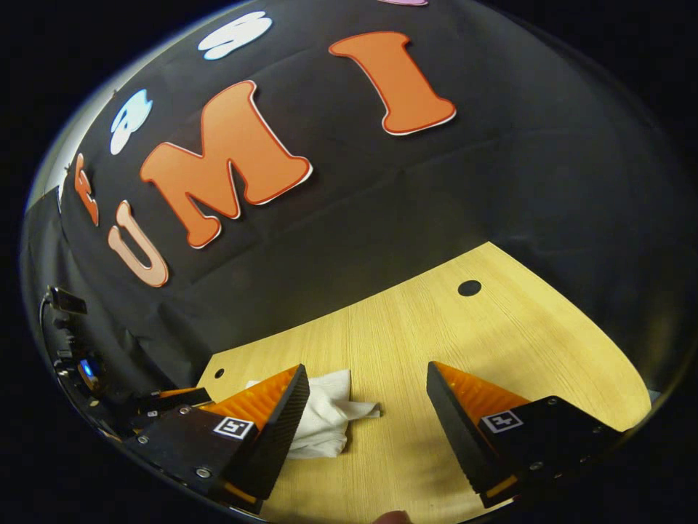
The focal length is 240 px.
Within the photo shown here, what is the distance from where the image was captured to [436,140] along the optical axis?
0.425 m

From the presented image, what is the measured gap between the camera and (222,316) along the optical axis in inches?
26.93

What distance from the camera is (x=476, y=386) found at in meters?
0.093

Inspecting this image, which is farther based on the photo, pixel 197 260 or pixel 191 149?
pixel 197 260

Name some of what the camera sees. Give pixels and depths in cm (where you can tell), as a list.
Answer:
- table [475, 342]: 33.5 cm
- trousers [330, 418]

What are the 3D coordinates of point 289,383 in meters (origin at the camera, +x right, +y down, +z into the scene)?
(-0.033, 0.074, 0.112)

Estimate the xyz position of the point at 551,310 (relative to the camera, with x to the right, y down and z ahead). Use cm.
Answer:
(33.1, 7.9, 27.9)

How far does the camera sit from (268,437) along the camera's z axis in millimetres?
64

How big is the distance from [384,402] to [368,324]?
0.249 meters

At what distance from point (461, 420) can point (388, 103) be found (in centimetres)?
53.1

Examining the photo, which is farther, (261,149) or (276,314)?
(276,314)

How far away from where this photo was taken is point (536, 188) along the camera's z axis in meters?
0.453

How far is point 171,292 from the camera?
626 millimetres

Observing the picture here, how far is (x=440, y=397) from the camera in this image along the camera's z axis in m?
0.098

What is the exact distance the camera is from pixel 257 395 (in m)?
0.094

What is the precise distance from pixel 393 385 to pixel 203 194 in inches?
23.45

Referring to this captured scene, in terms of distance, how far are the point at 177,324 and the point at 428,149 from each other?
995 mm

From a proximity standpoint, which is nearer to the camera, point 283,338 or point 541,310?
point 541,310
